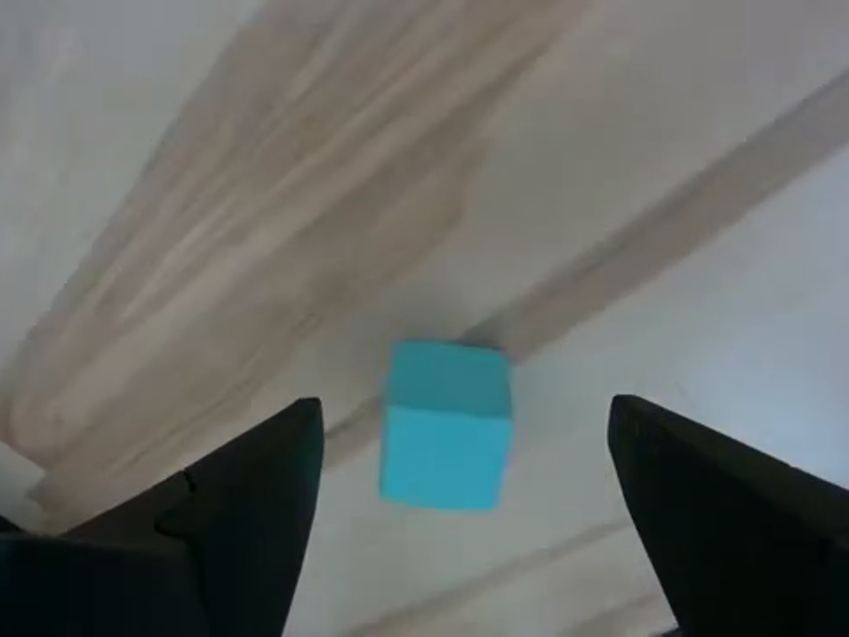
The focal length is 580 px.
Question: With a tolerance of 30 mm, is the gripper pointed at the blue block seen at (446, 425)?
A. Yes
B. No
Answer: A

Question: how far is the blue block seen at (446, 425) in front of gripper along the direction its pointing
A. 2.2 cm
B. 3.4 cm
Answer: A

